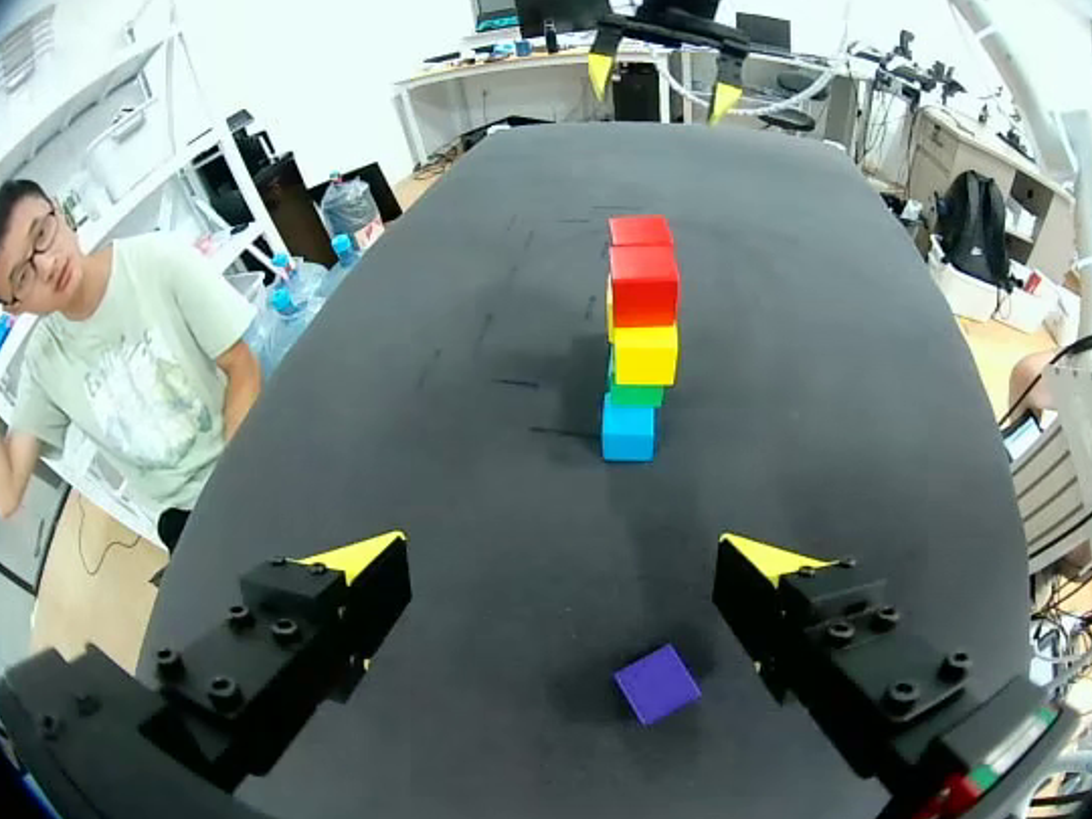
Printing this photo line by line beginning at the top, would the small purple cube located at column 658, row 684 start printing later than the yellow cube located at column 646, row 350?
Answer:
yes
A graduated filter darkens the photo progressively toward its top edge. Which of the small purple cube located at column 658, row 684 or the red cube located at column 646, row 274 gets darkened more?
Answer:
the red cube
